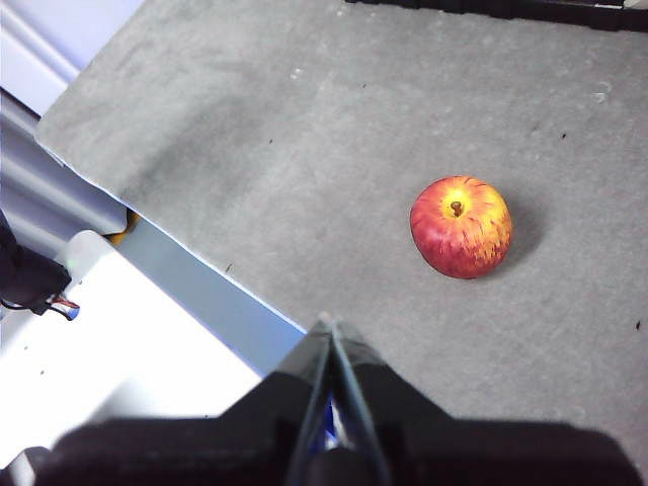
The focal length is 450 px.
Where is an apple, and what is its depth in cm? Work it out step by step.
Location: (460, 218)
Edges: (461, 176), (461, 277)
Size in the image = 277 - 176 = 101 px
Actual size ~ 7.3 cm
Depth = focal length * actual size / size in the image = 450 * 7.3 / 101 = 32.5 cm
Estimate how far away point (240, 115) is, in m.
0.57
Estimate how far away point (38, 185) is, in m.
1.41
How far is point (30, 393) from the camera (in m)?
0.48
